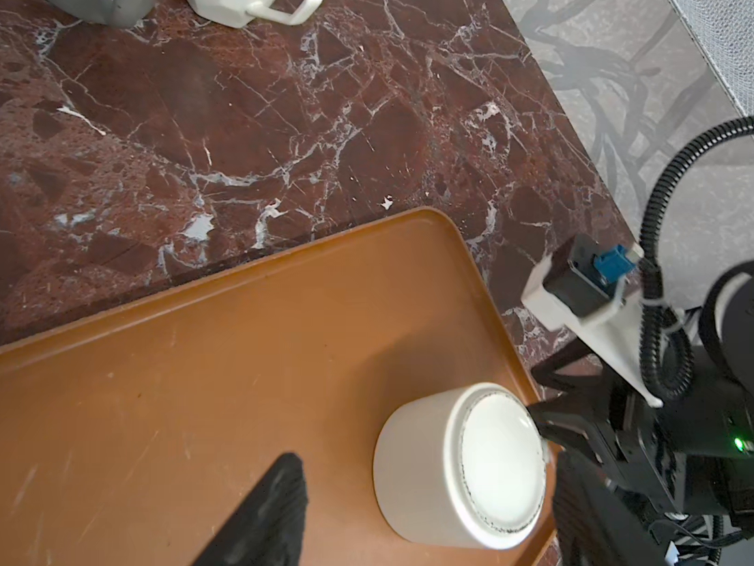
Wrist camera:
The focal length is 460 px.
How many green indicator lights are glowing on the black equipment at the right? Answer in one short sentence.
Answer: There is one glowing green light.
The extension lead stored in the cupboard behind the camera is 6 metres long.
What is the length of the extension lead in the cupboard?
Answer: 6 metres
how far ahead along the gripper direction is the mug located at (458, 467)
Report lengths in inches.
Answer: 4.2 in.
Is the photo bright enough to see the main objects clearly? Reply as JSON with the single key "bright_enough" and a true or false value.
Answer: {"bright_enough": true}
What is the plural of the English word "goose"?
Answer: Geese
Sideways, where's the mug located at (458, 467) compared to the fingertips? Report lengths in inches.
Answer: For the mug located at (458, 467): 0.7 in to the right.
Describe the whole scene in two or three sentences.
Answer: A white, rounded cylindrical object lies on its side on an orange-brown tray, which rests on a dark red marbled surface with pale veins. Black robotic equipment with a ribbed cable reaches in from the right, and dark gripper fingers show at the bottom. Parts of a grey object and a white object with a handle are visible at the top edge.
